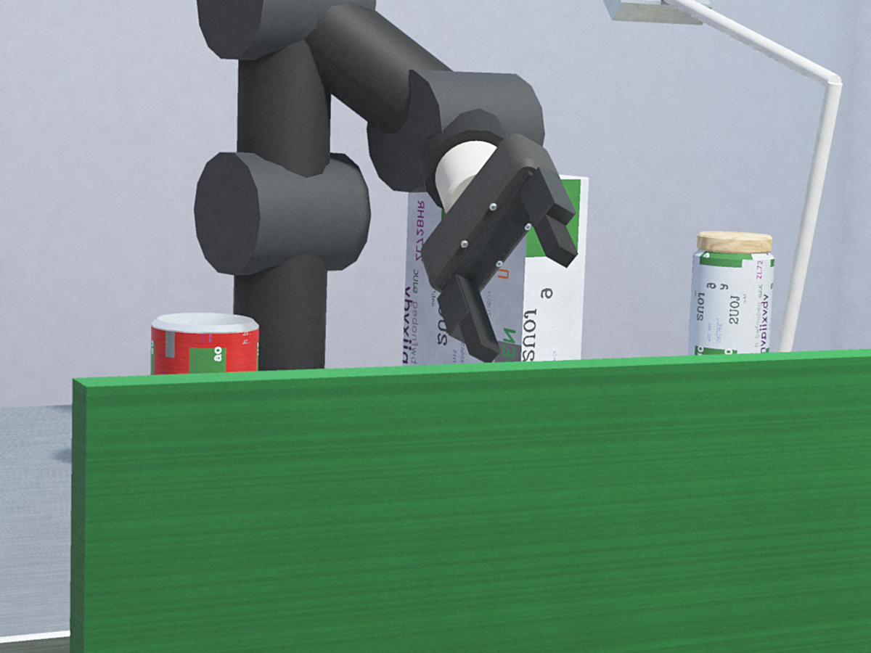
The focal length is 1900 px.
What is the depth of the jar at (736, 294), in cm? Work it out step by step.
True size ≈ 7.4 cm
Edges: (691, 292), (772, 296)
Apparent size = √((772 − 691)² + (296 − 292)²) = 81 px
Distance from the camera = focal length × true size ÷ apparent size = 1900 × 7.4 ÷ 81 = 173.6 cm
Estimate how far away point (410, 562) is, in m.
0.745
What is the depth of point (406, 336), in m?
1.642
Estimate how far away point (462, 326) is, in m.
1.282
